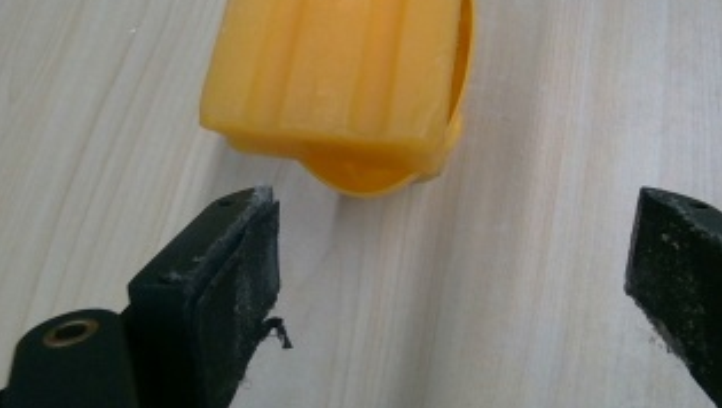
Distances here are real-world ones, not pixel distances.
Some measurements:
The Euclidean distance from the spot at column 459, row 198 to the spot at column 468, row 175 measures 1.1cm.
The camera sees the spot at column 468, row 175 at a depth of 21.3cm.
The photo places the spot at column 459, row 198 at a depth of 21.2cm.
